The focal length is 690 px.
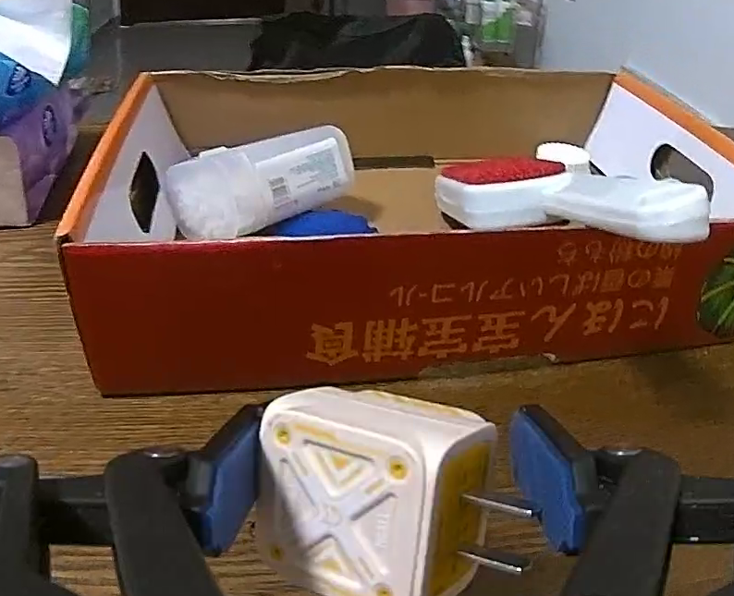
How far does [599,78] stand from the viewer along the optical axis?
1.473 ft

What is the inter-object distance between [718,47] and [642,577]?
1.26 m

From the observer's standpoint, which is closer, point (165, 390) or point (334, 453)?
point (334, 453)

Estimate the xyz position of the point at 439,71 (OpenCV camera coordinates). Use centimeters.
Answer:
(4.7, -14.7, 43.3)

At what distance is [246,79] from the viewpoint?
0.42 meters

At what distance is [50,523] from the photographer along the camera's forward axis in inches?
3.71

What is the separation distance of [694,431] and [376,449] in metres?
0.19

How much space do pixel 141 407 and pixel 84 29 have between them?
0.971 ft

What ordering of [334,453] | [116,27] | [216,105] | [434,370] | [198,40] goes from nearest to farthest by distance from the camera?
[334,453], [434,370], [216,105], [198,40], [116,27]

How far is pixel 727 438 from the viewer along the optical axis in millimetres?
250

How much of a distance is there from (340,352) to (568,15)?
5.680 feet

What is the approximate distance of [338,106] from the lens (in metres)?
0.44

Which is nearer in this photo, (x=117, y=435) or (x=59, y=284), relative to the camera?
(x=117, y=435)

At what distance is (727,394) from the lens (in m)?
0.27

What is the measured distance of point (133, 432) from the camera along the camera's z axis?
247 millimetres

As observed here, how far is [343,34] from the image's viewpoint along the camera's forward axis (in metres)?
1.45

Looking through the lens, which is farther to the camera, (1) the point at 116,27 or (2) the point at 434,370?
(1) the point at 116,27

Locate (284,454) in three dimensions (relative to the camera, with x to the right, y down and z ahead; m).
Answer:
(-0.016, 0.030, 0.129)

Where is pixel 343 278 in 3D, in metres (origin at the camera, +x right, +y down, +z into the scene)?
(-0.008, -0.007, 0.243)

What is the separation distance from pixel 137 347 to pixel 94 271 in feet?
0.12

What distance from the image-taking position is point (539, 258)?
0.25 m

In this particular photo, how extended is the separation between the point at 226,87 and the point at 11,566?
1.287ft

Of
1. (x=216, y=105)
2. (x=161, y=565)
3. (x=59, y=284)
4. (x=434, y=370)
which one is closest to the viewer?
(x=161, y=565)
